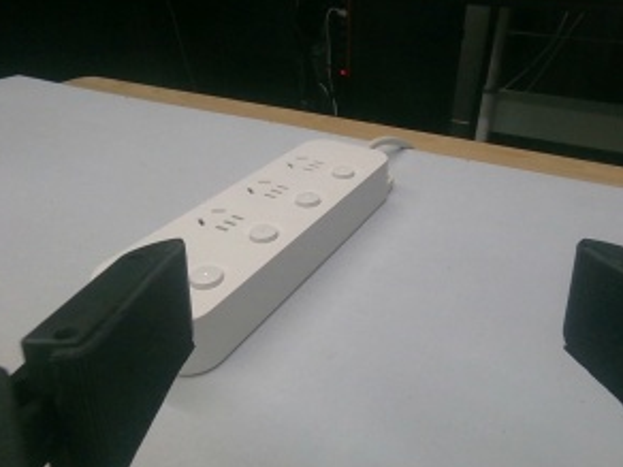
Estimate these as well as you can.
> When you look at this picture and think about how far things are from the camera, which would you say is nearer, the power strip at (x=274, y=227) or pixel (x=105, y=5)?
The nearer one is the power strip at (x=274, y=227).
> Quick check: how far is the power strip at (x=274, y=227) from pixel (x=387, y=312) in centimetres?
Best guess: 7.3 cm.
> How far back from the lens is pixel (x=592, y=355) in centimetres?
Its depth is about 8.7 cm.
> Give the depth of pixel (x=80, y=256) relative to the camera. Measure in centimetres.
27.8 cm or so.
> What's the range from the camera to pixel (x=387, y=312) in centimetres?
23.4 cm or so.
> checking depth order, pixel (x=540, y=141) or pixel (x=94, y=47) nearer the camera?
Looks like pixel (x=94, y=47).
